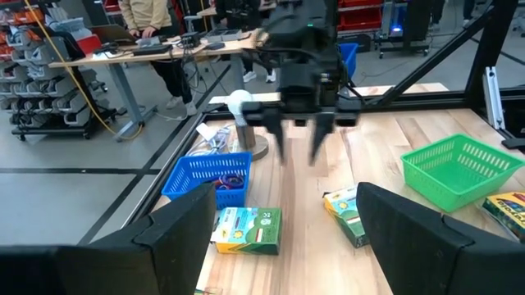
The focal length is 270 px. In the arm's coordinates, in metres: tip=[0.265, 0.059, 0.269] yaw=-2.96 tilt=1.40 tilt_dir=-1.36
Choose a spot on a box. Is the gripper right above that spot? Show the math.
Box: at (247, 233)
Where the gripper would land: below the picture
Offset right in the picture ≈ -0.077 m
Offset up in the picture ≈ 0.204 m
Picture right, in the arm's axes = (cos(yaw), sin(yaw)) = (cos(-2.96), sin(-2.96)) = (-0.984, -0.181)
Picture up, in the arm's axes = (-sin(yaw), cos(yaw)) = (0.181, -0.984)
Move = offset right · picture right + offset up · picture up = -0.077 · (-0.984, -0.181) + 0.204 · (0.181, -0.984) = (0.113, -0.187) m
Target = tip + move = (0.265, 0.059) + (0.113, -0.187) = (0.378, -0.128) m
Distance to move = √(0.113² + (-0.187)²) = 0.218 m
Lined up (within 0.02 m)? 0.218 ≥ 0.02, so no
